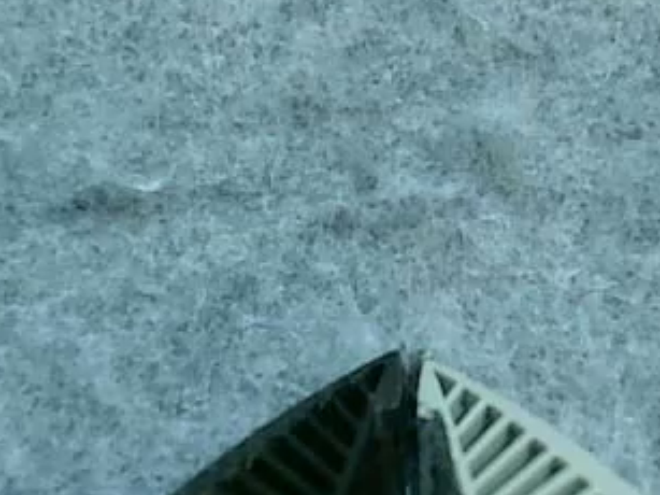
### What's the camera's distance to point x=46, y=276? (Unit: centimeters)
roughly 14.0 centimeters

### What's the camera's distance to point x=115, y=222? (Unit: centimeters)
roughly 13.9 centimeters

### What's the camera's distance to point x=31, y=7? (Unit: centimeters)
roughly 14.2 centimeters

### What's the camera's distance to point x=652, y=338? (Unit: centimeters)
roughly 12.9 centimeters

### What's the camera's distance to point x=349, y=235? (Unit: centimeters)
roughly 13.4 centimeters

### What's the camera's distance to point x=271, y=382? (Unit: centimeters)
roughly 13.5 centimeters

